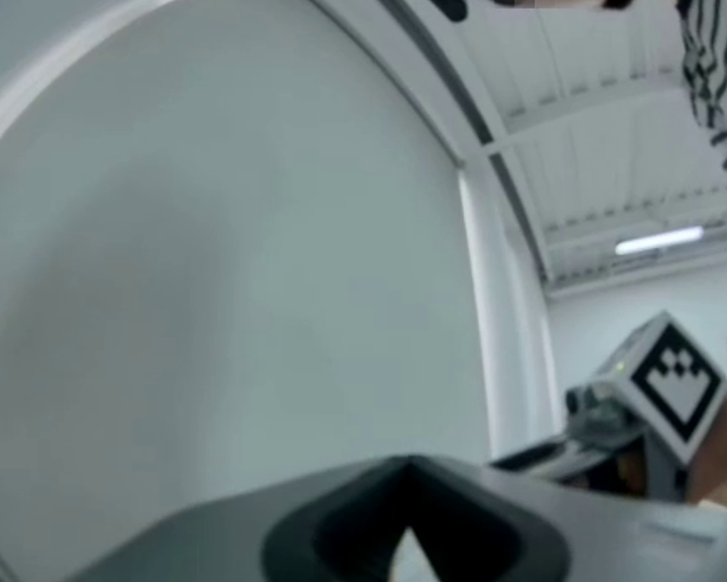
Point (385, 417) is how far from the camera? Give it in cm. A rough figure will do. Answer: Point (385, 417) sits 51 cm from the camera.
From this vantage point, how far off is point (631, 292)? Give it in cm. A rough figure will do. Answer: Point (631, 292) is at a depth of 254 cm.
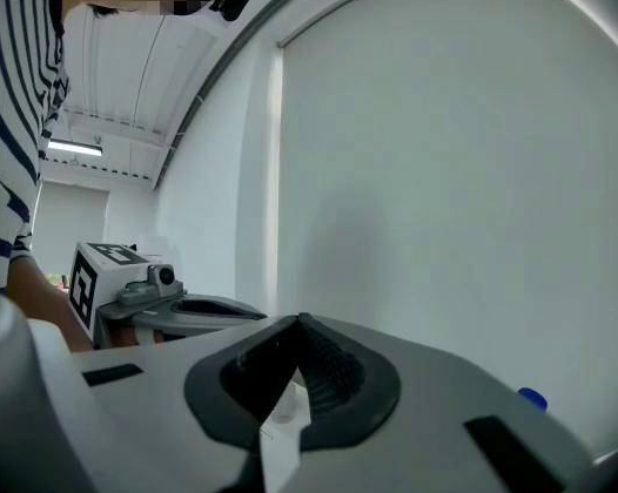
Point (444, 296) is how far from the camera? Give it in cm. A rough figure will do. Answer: Point (444, 296) sits 34 cm from the camera.
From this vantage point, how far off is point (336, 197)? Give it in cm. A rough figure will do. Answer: Point (336, 197) is at a depth of 52 cm.
